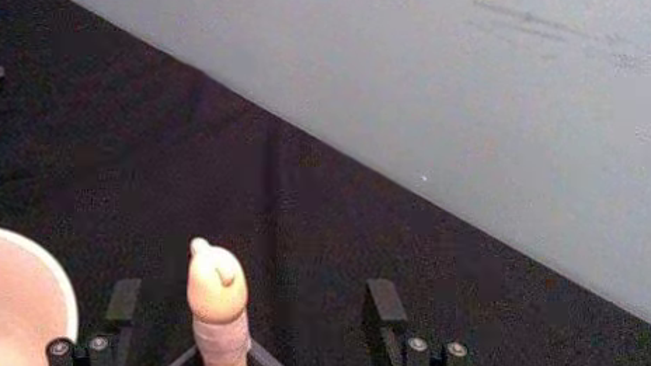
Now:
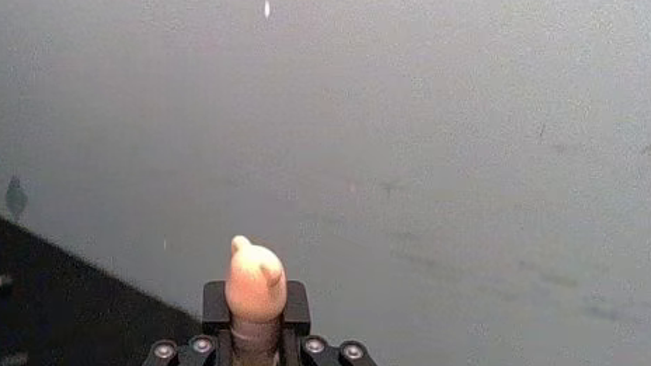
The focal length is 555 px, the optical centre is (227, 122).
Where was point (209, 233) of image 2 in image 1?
out of view
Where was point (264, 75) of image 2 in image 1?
out of view
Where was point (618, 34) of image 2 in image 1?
out of view
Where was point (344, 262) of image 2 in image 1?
[405, 14]
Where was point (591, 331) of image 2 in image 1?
out of view
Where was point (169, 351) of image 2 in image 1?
on the gripper
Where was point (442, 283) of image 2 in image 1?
[534, 43]
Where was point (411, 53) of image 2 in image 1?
out of view
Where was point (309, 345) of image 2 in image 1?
on the gripper
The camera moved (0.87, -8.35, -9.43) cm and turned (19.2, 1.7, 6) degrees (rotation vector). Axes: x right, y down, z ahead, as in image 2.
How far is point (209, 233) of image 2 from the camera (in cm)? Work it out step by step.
Same point in image 1: out of view, so can't triangulate
Depth ≈ 61.1 cm
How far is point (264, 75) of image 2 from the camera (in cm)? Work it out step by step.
Same point in image 1: out of view, so can't triangulate
Depth ≈ 52.1 cm
